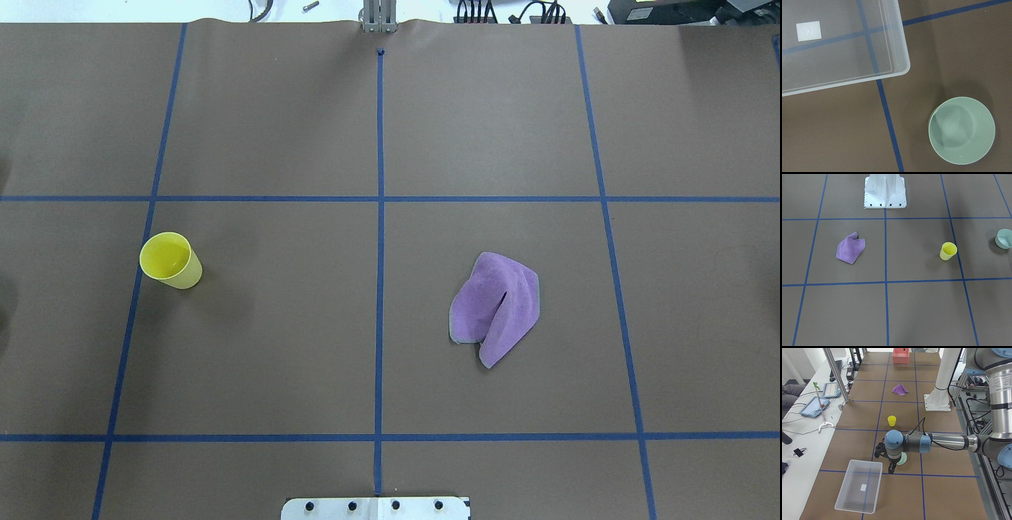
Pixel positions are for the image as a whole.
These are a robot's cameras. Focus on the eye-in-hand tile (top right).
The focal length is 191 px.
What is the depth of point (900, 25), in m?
0.277
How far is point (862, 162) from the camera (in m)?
0.372
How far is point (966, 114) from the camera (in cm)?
38.0
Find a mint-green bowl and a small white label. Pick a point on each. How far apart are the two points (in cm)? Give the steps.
Mint-green bowl: at (962, 130), depth ≈ 38.0 cm
Small white label: at (809, 31), depth ≈ 36.9 cm
Offset in the image plane ≈ 35.8 cm
Depth offset = 38.0 − 36.9 = 1.1 cm
Straight-line distance = √(offset in the image plane² + depth offset²) = √(35.8² + 1.1²) = 35.8 cm
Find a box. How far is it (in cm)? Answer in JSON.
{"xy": [902, 61], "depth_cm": 30.1}
